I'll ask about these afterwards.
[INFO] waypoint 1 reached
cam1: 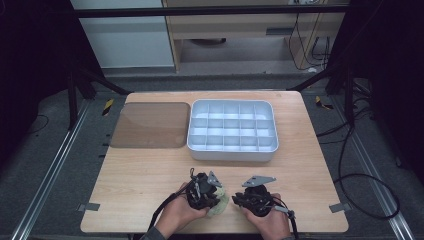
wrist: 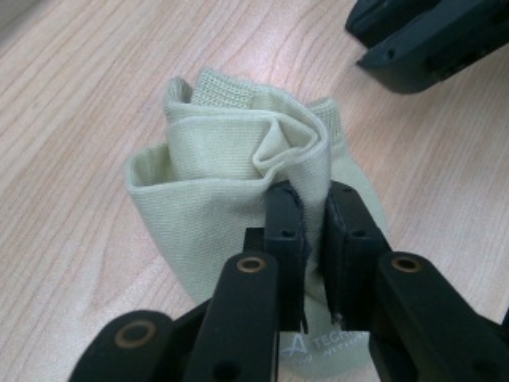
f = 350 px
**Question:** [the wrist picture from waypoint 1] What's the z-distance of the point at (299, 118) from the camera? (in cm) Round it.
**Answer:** 9

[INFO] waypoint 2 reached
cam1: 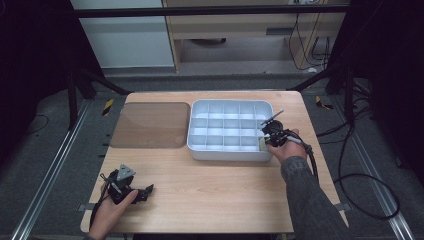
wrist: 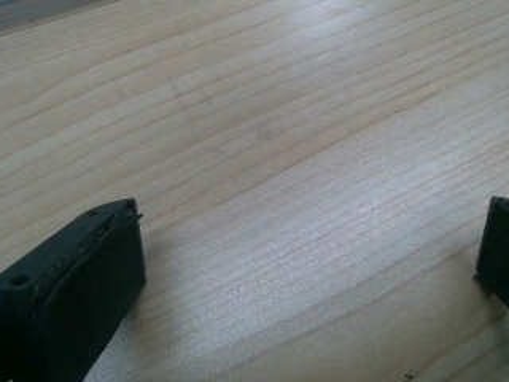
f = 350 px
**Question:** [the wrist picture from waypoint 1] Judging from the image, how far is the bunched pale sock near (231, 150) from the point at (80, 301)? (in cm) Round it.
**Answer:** 8

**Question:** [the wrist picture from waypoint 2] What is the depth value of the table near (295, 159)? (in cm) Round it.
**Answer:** 11

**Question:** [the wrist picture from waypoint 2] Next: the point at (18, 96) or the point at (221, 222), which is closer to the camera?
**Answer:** point at (221, 222)

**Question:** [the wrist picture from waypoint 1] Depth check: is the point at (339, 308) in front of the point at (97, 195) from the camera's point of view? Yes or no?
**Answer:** yes

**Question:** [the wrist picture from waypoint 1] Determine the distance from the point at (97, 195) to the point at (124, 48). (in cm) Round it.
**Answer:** 6

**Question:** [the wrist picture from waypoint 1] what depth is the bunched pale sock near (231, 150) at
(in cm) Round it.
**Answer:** 9

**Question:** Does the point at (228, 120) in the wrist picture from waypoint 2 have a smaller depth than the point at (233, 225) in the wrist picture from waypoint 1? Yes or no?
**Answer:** no

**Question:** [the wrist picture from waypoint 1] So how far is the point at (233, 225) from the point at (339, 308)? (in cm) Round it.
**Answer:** 3

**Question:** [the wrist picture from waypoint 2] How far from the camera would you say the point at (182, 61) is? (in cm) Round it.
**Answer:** 14

